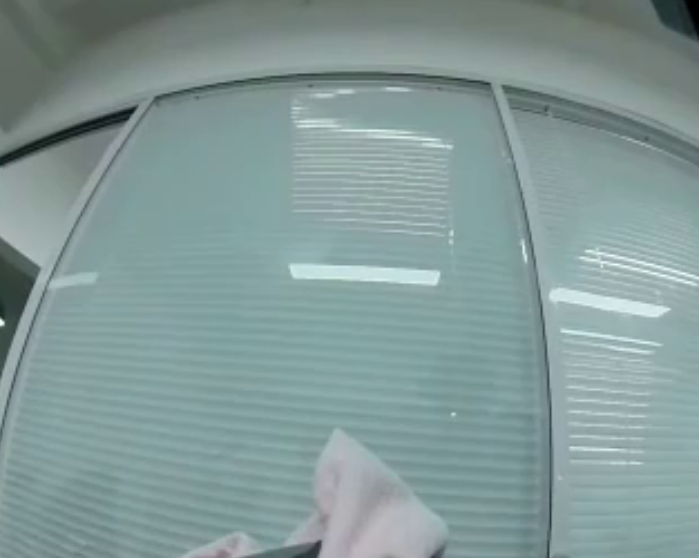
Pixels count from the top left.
**Question:** How far does point column 182, row 92 lie from the point of view of this shot?
**Answer:** Approximately 113.5 cm

**Question:** Point column 182, row 92 to point column 63, row 422, how far?
**Answer:** Approximately 112.5 cm

**Question:** Give me the depth of point column 300, row 103.
**Answer:** Approximately 101.3 cm

**Question:** Which sits in front relative to the camera, point column 63, row 422 or point column 601, row 231?
**Answer:** Point column 63, row 422

**Question:** Tell me if point column 159, row 358 is beyond 32 cm from the camera. Answer yes or no.
**Answer:** Yes

